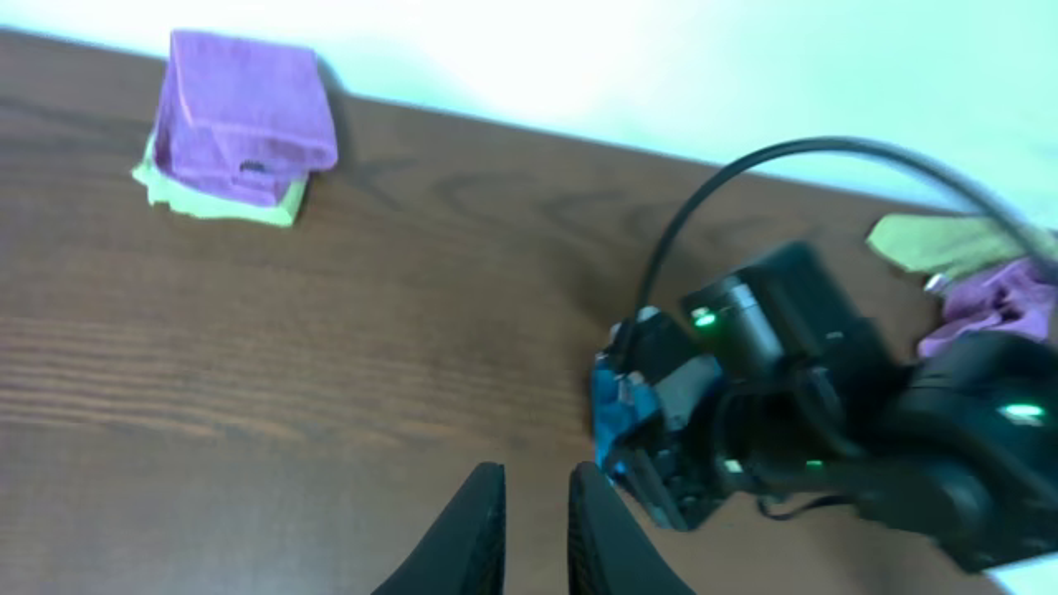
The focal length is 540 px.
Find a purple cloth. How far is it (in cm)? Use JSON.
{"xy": [243, 126], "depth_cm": 42.1}
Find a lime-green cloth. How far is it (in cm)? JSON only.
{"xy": [189, 200], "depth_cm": 44.8}
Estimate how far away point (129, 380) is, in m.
0.402
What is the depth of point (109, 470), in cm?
37.8
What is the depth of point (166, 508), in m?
0.378
